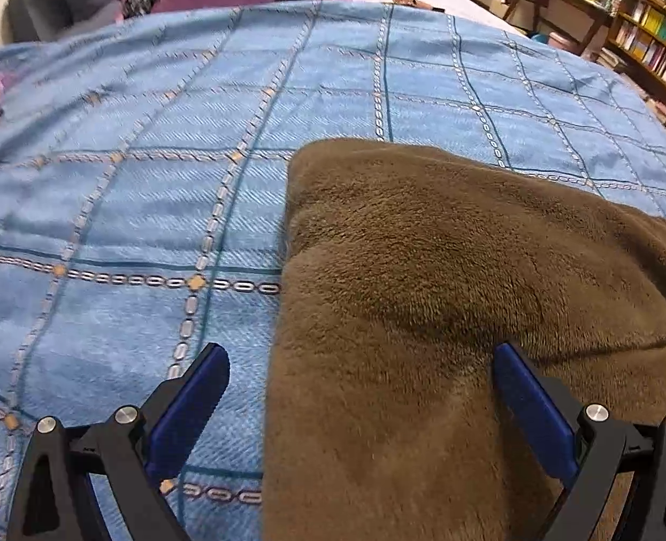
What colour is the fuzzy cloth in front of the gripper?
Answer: Brown
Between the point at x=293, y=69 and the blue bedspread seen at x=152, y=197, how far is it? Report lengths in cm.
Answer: about 26.3cm
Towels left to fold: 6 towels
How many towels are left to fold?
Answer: There are 6 towels left to fold.
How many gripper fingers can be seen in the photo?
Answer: There are two gripper fingers.
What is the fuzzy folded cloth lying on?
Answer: It is lying on a blue bedspread with a chain-like check pattern.
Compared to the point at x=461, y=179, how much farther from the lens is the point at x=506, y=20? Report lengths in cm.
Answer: about 210.9cm
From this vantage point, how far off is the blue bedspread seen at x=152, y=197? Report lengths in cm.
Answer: about 24.4cm
